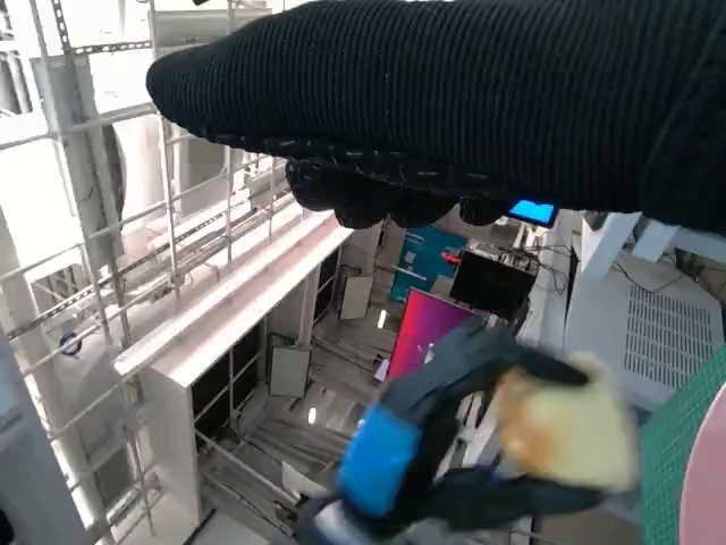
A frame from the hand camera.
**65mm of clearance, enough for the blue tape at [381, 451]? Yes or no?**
Yes

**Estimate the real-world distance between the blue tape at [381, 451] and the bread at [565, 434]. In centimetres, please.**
8.1

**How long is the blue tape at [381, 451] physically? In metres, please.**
0.048

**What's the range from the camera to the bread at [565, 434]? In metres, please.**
0.195

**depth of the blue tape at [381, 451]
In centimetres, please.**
20.9

